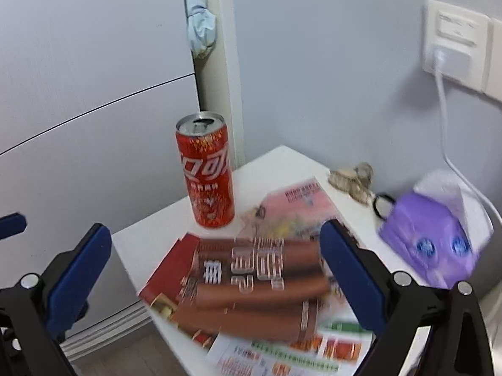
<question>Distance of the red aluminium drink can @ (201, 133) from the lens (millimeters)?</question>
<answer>268 millimeters.</answer>
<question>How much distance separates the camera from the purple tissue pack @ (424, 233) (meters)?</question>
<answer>0.203 meters.</answer>
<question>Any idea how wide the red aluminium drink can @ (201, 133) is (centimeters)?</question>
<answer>5.4 centimeters.</answer>
